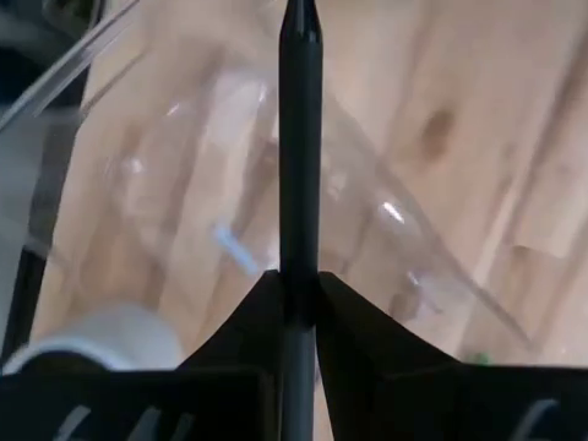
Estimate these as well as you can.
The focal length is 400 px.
Along the camera's viewing axis, the spot at pixel (510, 388) is 3.7 cm out.
The spot at pixel (527, 39) appears at a camera distance of 27.2 cm.
The range from the camera to the spot at pixel (347, 67) is 27.7 cm.
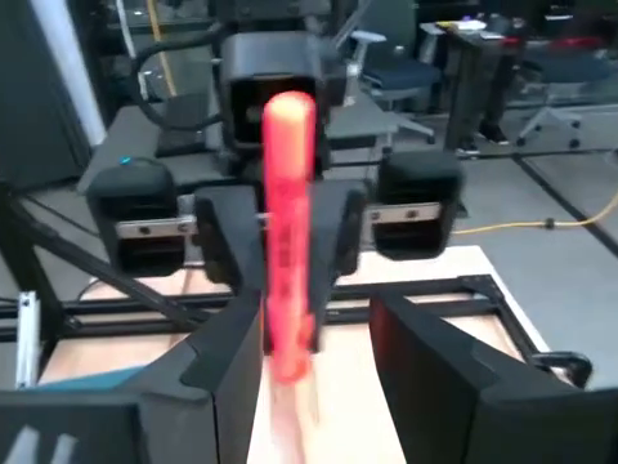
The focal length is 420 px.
Along the camera's viewing axis, the spot at pixel (564, 200) is 271.8 cm out.
The spot at pixel (610, 339) appears at a camera distance of 183.3 cm.
The range from the camera to the spot at pixel (545, 255) is 228.8 cm.
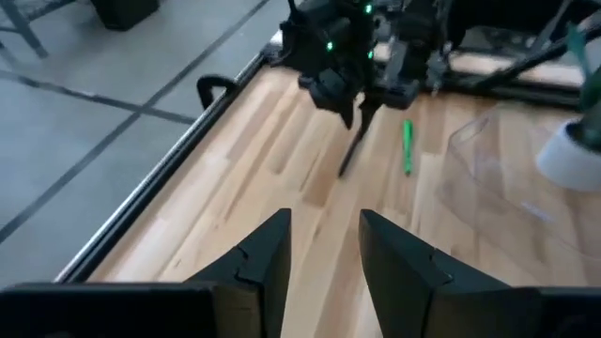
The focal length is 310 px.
Along the camera's viewing axis, the spot at pixel (371, 38) is 35.6 cm out.
The spot at pixel (23, 148) appears at a camera distance of 201.9 cm.
The range from the camera to the spot at pixel (92, 130) is 210.8 cm.
